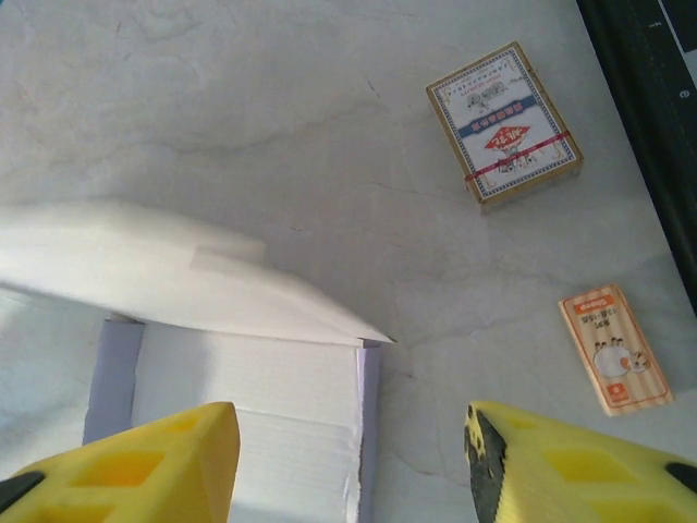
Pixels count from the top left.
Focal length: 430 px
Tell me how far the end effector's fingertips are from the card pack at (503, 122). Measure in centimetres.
21.2 cm

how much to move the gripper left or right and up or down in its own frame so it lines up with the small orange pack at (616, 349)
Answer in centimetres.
right 13.2 cm, down 5.7 cm

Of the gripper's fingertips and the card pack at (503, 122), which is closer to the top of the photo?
the card pack at (503, 122)

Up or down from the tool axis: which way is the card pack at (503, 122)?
up

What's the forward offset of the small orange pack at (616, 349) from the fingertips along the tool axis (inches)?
4.0 in

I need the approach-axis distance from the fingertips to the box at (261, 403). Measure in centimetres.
14.7 cm

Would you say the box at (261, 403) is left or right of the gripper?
left

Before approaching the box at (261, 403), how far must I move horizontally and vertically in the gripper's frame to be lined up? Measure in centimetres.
left 5.7 cm, down 13.9 cm

